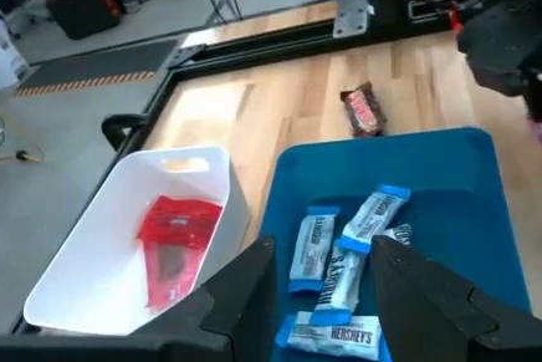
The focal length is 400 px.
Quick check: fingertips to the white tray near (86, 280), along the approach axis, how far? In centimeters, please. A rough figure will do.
approx. 23 cm

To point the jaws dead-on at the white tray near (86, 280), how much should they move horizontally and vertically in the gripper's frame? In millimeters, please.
203 mm to the left; 163 mm down

